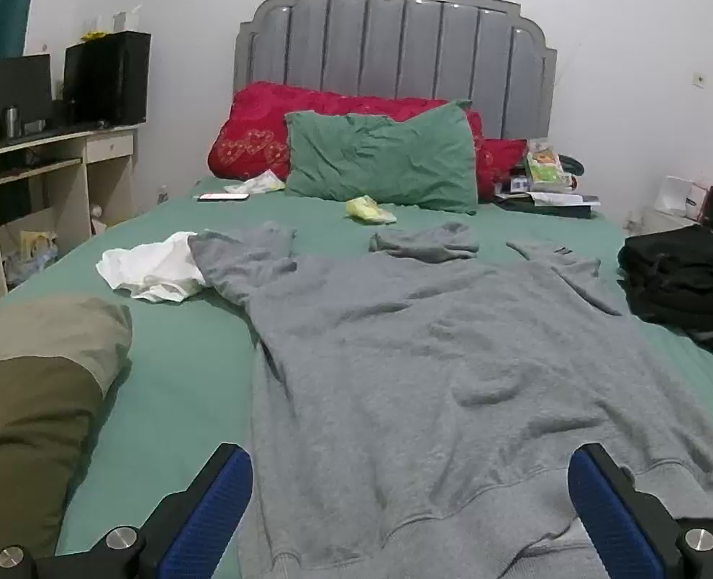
depth from camera for pixel (x=231, y=7)
In m, please. No need to be exact.
Answer:
1.7
depth from camera for pixel (x=683, y=374)
In m, please. No need to be exact.
Answer:
0.5
depth from camera for pixel (x=118, y=511)
In m, please. No need to be exact.
Answer:
0.3
depth from camera for pixel (x=392, y=104)
In m, please. No need to be exact.
Answer:
1.6
depth from camera for pixel (x=361, y=244)
In m, please. No need to be exact.
Answer:
0.9
depth from camera for pixel (x=514, y=26)
In m, please. No need to be exact.
Answer:
1.6
Camera distance of pixel (x=264, y=136) in m? No need to be exact.
Answer:
1.5
I want to know how far pixel (x=264, y=136) is from pixel (x=231, y=7). In m, please. No need to be exact.
Answer:
0.8
